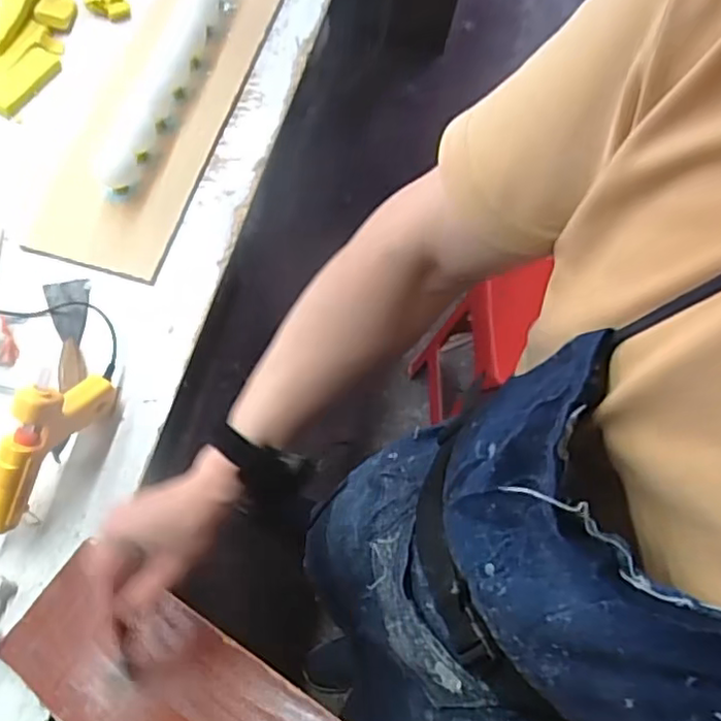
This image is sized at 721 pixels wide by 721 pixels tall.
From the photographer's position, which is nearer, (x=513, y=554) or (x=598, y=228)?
(x=598, y=228)

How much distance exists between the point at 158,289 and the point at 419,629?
20.34 inches

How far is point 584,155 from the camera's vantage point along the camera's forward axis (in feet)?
1.094

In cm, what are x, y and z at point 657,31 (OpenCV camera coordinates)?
(9.8, -10.9, 27.4)

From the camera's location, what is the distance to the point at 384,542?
58.2cm

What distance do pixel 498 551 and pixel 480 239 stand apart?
0.182 meters

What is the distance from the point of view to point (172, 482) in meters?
0.466

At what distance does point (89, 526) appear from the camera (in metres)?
0.619

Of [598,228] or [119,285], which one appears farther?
[119,285]

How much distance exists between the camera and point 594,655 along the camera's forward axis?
31.7 cm

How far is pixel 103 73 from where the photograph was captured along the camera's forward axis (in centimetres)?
97.8

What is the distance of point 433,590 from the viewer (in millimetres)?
454

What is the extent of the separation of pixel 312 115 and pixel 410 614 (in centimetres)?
177.7

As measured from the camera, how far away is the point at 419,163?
2.285 m

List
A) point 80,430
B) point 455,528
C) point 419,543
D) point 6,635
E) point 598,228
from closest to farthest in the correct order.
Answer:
point 598,228 → point 455,528 → point 419,543 → point 6,635 → point 80,430

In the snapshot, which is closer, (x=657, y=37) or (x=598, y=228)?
(x=657, y=37)

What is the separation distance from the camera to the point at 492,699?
16.76 inches

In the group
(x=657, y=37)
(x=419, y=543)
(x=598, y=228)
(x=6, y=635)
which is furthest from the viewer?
(x=6, y=635)

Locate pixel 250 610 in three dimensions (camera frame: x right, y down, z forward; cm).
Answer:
(-24.7, 56.3, 131.5)

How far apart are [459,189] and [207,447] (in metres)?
0.252

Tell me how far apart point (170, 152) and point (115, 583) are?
63.1cm

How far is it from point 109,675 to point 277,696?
0.514ft

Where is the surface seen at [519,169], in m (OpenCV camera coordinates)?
(0.072, -0.087, 0.356)
